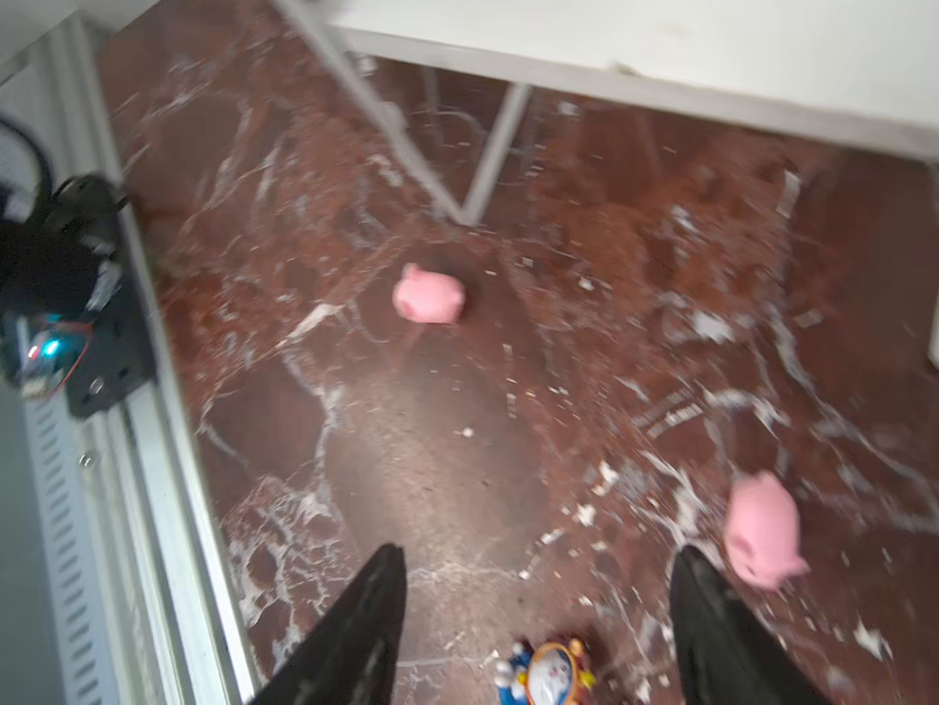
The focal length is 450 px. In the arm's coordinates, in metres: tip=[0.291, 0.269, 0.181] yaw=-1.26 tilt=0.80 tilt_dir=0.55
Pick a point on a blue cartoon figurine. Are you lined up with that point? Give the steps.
Blue cartoon figurine: pixel (546, 678)
Spot straight below the gripper: (601, 497)
Error right in the image ≈ -0.029 m
Error up in the image ≈ -0.076 m
Image right, in the arm's axes = (cos(yaw), sin(yaw)) = (cos(-1.26), sin(-1.26)) = (0.306, -0.952)
Image up, in the arm's axes = (-sin(yaw), cos(yaw)) = (0.952, 0.306)
Move = error right × image right + error up × image up = -0.029 × (0.306, -0.952) + (-0.076) × (0.952, 0.306) = (-0.081, 0.004) m
Target = tip + move = (0.291, 0.269) + (-0.081, 0.004) = (0.210, 0.273) m
Length of the move = √((-0.081)² + 0.004²) = 0.081 m
Lined up (within 0.02 m)? 0.081 ≥ 0.02, so no
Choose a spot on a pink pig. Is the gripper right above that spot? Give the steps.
Pink pig: pixel (426, 293)
Spot straight below the gripper: (601, 497)
Error right in the image ≈ -0.101 m
Error up in the image ≈ 0.112 m
Image right, in the arm's axes = (cos(yaw), sin(yaw)) = (cos(-1.26), sin(-1.26)) = (0.306, -0.952)
Image up, in the arm's axes = (-sin(yaw), cos(yaw)) = (0.952, 0.306)
Move = error right × image right + error up × image up = -0.101 × (0.306, -0.952) + 0.112 × (0.952, 0.306) = (0.076, 0.130) m
Target = tip + move = (0.291, 0.269) + (0.076, 0.130) = (0.367, 0.399) m
Length of the move = √(0.076² + 0.130²) = 0.151 m
Lined up (within 0.02 m)? 0.151 ≥ 0.02, so no
